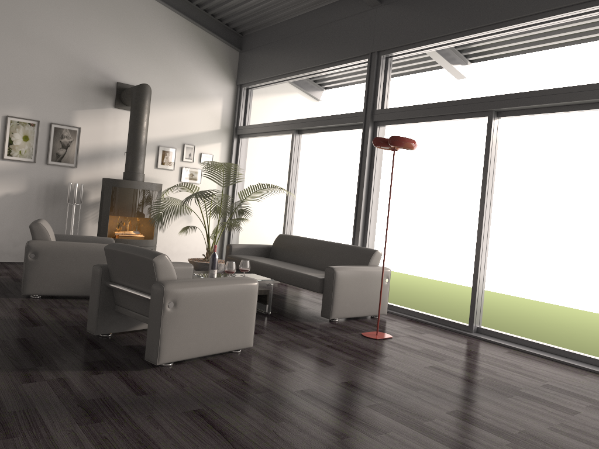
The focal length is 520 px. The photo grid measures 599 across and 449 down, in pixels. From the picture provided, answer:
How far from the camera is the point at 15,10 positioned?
6788mm

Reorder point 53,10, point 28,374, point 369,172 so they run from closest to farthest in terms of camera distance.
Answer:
point 28,374 → point 369,172 → point 53,10

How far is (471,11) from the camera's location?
528 centimetres

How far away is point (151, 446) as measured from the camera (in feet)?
7.38

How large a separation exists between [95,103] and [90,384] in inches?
217

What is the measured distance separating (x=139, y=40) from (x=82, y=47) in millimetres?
855

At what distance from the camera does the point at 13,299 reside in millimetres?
4777

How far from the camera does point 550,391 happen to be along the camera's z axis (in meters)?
3.53

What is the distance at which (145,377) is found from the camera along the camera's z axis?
3070 mm

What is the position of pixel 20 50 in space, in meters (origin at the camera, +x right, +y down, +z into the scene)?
(-3.69, -2.03, 6.85)

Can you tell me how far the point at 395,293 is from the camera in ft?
24.2

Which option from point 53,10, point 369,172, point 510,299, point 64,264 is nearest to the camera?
point 64,264

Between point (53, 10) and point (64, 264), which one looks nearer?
point (64, 264)

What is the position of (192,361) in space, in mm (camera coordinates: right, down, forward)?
(-712, 1049, 3459)

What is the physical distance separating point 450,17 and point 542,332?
11.5 feet

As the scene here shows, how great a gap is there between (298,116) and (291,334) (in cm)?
599

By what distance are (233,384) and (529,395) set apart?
6.39ft

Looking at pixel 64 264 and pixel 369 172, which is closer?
pixel 64 264

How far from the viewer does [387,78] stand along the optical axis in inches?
251

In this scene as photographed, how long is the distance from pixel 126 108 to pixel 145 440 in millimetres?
6265

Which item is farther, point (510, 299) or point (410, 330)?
point (510, 299)

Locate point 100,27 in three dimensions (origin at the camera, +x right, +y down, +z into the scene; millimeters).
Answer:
(-2860, -2546, 7466)

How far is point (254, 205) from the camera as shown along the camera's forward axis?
9.25 m
